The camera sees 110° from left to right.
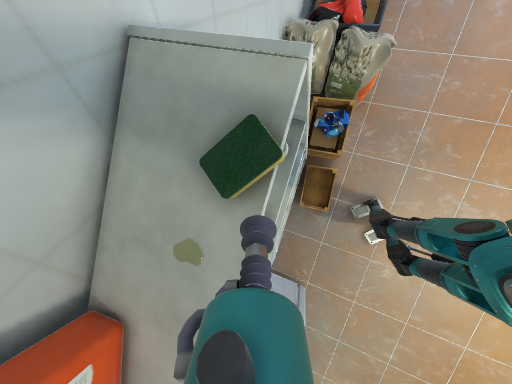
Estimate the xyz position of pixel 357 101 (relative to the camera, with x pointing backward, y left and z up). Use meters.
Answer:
(-1.131, -0.634, 0.565)

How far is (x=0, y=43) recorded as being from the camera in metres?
0.191

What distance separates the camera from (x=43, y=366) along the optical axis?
0.813 feet

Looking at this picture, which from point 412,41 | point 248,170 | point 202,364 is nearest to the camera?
point 202,364

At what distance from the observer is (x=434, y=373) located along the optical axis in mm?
1252

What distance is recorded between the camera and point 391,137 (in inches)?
48.08

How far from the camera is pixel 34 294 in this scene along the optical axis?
283mm

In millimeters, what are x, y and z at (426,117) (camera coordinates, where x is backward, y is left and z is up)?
(-1163, -1096, 479)

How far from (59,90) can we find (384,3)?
5.117 feet

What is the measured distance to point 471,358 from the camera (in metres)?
1.190

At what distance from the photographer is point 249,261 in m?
0.093

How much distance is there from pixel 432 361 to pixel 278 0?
92.29 inches

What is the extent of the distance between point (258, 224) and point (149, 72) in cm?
31.7

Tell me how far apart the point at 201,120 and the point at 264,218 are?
211 millimetres

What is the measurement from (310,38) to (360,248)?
4.403 feet

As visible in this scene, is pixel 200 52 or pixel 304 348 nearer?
pixel 304 348

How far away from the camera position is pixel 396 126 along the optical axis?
1.210m

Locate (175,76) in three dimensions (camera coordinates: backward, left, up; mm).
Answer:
(-272, 121, 174)

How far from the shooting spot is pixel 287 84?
23.1 centimetres

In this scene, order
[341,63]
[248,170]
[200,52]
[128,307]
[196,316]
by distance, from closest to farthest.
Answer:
[196,316]
[248,170]
[200,52]
[128,307]
[341,63]

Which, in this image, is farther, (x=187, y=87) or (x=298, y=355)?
(x=187, y=87)

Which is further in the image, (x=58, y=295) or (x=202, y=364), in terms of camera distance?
(x=58, y=295)

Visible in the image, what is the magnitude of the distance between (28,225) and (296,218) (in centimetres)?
134.5
